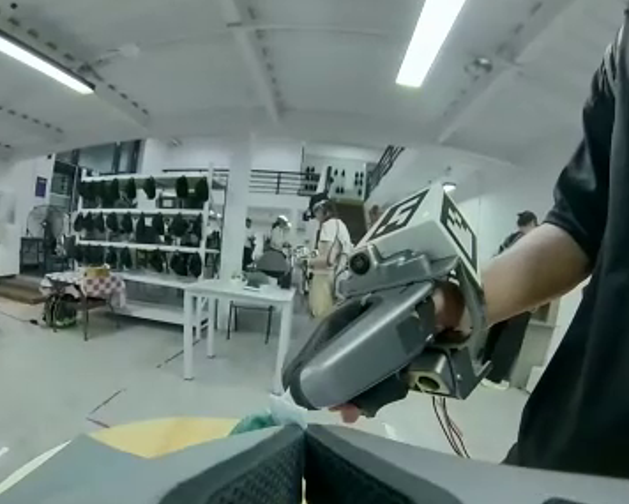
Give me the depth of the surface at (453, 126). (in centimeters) 288.5 centimeters.
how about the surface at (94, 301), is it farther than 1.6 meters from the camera Yes.
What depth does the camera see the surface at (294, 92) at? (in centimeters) 307.9 centimeters.
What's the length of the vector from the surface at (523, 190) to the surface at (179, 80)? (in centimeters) 465.4 centimeters.
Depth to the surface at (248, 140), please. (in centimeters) 347.8 centimeters.
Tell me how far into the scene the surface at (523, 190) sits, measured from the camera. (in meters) 3.288 meters.
